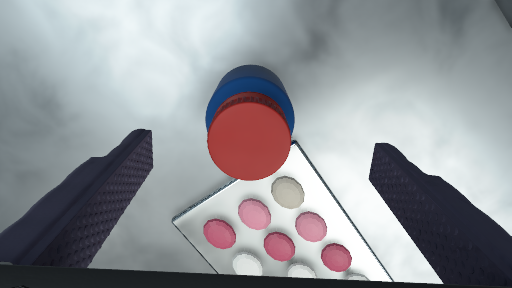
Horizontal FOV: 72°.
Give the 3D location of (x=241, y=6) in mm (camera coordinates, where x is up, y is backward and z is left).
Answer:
(107, -274, 11)

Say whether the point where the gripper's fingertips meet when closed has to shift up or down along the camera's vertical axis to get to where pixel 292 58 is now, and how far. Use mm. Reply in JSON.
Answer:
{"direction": "up", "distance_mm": 76}

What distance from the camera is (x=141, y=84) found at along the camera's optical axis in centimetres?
29.4

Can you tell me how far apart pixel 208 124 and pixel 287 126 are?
63 millimetres

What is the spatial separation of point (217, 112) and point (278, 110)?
34 millimetres

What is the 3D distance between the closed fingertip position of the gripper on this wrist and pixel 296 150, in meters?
0.101

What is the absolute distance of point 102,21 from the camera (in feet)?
0.908

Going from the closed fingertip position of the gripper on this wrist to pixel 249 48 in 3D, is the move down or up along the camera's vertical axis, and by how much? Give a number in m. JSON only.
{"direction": "up", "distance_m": 0.084}

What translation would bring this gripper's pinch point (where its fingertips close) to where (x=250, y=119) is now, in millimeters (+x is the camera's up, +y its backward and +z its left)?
(20, 18, 7)

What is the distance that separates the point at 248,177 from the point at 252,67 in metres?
0.101

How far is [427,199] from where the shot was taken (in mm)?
144

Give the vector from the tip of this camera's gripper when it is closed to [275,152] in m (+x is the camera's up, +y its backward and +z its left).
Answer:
(0.002, 0.012, -0.007)

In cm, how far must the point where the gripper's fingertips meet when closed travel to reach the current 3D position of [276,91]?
4.4

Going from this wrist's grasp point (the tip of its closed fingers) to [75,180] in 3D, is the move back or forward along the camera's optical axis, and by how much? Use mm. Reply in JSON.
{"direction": "back", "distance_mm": 72}

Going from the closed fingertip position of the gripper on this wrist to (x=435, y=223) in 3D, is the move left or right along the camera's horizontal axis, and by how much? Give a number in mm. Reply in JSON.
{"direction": "right", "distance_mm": 66}

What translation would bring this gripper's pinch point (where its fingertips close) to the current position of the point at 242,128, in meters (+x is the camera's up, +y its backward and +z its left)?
(0.015, 0.017, 0.012)

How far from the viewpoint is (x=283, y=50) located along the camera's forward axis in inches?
11.23

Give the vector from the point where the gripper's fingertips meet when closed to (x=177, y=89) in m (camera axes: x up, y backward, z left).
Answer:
(0.052, -0.087, 0.070)

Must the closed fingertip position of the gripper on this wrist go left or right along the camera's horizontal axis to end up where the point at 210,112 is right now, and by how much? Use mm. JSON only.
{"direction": "left", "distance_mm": 34}

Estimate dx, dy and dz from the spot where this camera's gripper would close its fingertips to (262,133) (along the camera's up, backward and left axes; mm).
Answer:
(12, 16, 1)
